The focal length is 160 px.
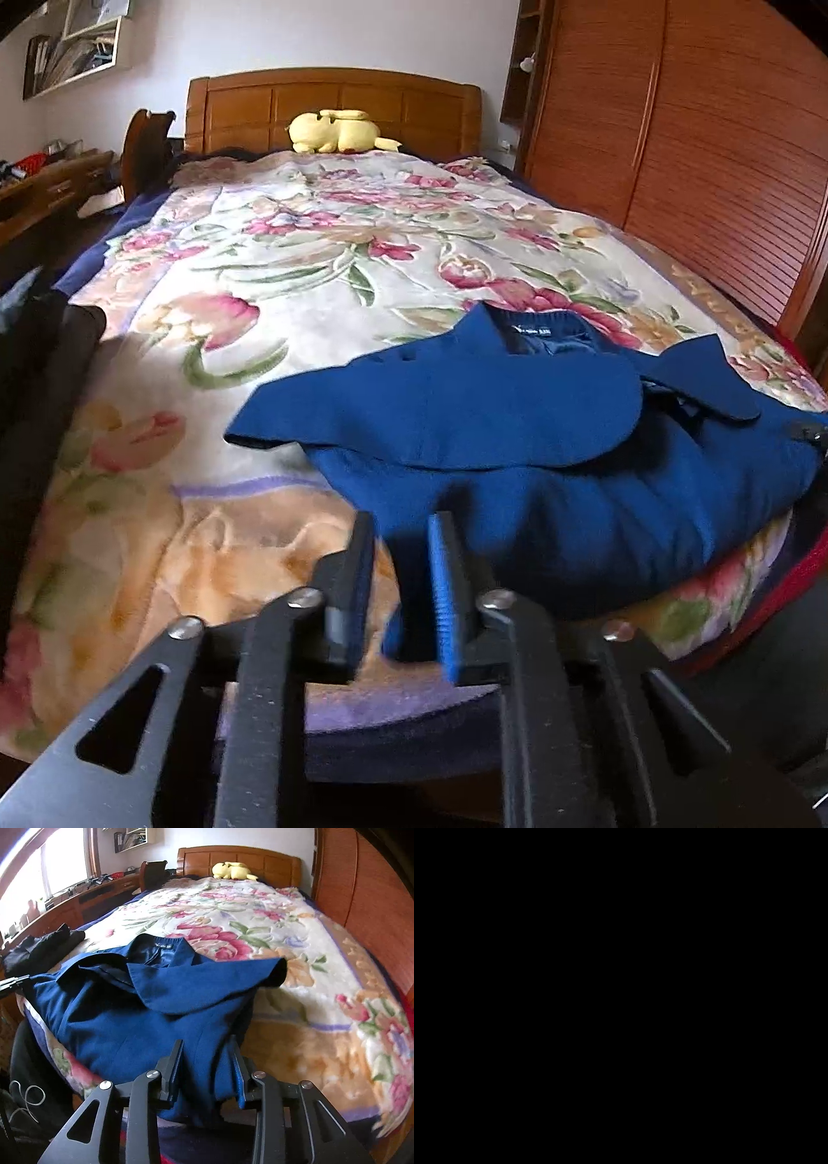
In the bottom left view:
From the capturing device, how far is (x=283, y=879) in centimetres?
118.9

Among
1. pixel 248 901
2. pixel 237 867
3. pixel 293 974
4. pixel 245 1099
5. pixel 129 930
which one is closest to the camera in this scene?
pixel 245 1099

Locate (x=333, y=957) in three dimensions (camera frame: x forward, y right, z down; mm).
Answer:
(316, 327, -113)

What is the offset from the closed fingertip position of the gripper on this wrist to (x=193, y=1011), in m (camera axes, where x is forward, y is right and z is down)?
(0.015, -0.013, -0.027)

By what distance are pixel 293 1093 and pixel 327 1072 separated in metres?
0.123

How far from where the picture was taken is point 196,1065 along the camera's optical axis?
0.100 meters

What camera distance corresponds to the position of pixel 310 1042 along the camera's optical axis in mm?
166

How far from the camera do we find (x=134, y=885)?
1.360m

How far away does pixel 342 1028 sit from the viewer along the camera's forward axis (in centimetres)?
17.2

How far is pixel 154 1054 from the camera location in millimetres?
136

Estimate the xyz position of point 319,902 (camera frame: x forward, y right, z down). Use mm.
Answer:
(926, 939, -827)

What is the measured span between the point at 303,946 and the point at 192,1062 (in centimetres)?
41.8

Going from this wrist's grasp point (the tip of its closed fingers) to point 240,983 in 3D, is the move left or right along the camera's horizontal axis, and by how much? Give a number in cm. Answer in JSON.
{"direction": "right", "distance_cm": 3.1}

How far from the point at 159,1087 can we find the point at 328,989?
301 mm

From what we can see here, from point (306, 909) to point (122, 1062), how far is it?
0.834 metres

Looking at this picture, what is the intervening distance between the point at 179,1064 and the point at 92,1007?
152 millimetres

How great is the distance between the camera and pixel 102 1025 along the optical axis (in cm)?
15.6

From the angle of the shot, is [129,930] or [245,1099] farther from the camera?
[129,930]

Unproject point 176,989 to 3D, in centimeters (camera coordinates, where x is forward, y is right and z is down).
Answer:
(16.7, -3.1, -1.2)

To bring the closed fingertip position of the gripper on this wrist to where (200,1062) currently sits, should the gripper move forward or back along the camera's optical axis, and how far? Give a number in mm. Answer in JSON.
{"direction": "back", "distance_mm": 28}

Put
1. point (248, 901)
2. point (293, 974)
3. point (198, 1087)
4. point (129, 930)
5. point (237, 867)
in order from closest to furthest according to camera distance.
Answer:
point (198, 1087)
point (293, 974)
point (129, 930)
point (248, 901)
point (237, 867)

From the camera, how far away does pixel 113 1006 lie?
0.580 feet

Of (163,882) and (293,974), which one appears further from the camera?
(163,882)

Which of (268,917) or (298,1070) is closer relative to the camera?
(298,1070)

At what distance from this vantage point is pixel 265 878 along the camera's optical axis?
4.102ft

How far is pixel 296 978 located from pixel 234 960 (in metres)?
0.124

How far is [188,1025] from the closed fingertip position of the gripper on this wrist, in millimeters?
24
